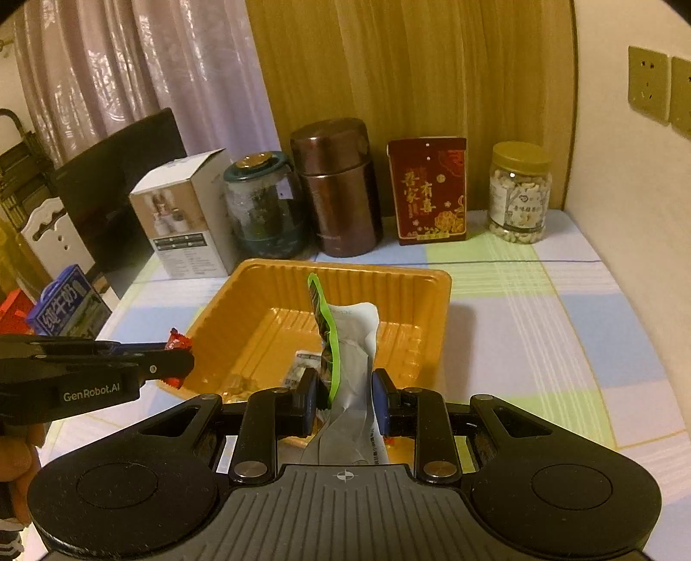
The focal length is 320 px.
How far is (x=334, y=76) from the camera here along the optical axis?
15.86 inches

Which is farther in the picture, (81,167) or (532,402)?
(81,167)

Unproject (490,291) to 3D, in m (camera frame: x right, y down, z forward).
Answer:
(0.190, -0.009, 0.397)

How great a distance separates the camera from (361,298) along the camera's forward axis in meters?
0.385

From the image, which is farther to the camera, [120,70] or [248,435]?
[120,70]

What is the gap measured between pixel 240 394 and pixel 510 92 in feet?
1.879

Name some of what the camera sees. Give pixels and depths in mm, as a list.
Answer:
- checked cloth [562,311]: 347 mm
- green-edged silver packet [350,345]: 139 mm

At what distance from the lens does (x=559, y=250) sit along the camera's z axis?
0.429 metres

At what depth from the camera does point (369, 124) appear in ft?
1.487

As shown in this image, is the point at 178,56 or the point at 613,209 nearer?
the point at 613,209

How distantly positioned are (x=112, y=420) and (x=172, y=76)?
4.758 ft

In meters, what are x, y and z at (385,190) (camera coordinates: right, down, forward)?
(0.065, -0.177, 0.511)

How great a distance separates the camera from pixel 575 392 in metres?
0.267

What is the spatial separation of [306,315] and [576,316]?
35.5cm

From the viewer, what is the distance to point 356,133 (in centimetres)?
39.3

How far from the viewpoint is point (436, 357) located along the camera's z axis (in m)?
0.264

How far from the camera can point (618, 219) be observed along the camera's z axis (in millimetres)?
339

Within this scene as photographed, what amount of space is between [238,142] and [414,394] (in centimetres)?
148.1
